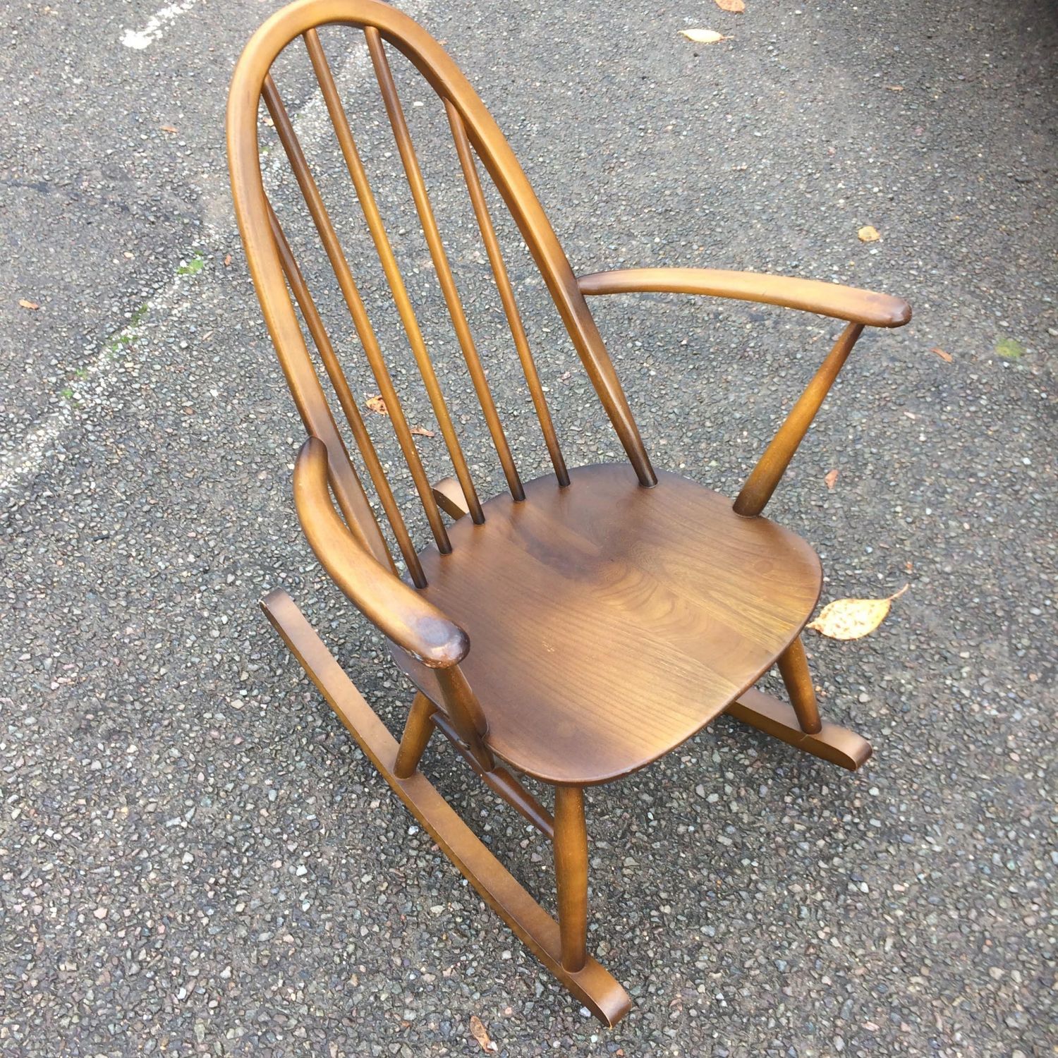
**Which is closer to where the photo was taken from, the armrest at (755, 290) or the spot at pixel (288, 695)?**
the armrest at (755, 290)

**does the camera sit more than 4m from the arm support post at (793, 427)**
no

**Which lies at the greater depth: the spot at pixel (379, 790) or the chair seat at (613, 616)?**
the spot at pixel (379, 790)

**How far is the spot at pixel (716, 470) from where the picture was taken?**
around 2.13m

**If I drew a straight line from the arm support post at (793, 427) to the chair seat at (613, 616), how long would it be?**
around 0.26m

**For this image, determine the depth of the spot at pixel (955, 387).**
around 2.24m

